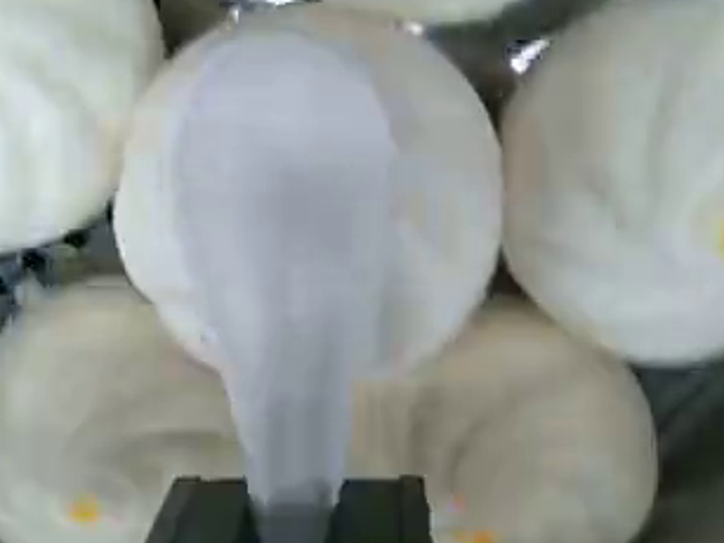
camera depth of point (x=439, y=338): 0.188 metres
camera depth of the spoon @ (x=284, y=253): 0.141 metres
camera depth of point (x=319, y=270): 0.141 metres
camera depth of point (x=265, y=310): 0.140 metres
